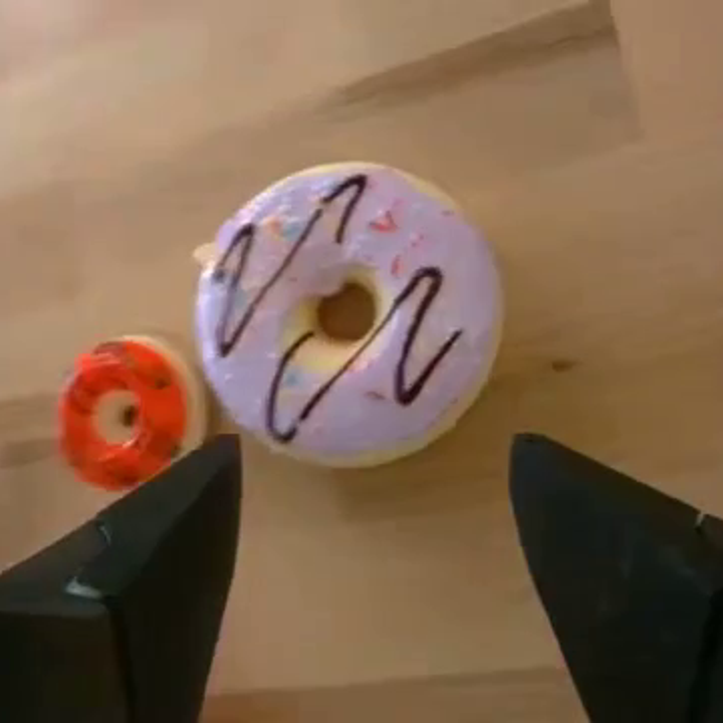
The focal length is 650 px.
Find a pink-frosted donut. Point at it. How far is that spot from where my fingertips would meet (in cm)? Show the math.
Where the fingertips would meet: at (389, 473), depth ≈ 10.9 cm
Pink-frosted donut: at (346, 402), depth ≈ 16.1 cm
Forward = object depth - fingertip depth = 16.1 - 10.9 = 5.2 cm
Right of the fingertips ≈ -0.6 cm
Down from the fingertips ≈ -0.9 cm
Total distance = √(forward² + right² + down²) = √(5.2² + (-0.6)² + (-0.9)²) = 5.3 cm
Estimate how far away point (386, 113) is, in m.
0.200
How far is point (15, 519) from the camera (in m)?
0.225
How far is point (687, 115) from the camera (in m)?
0.177
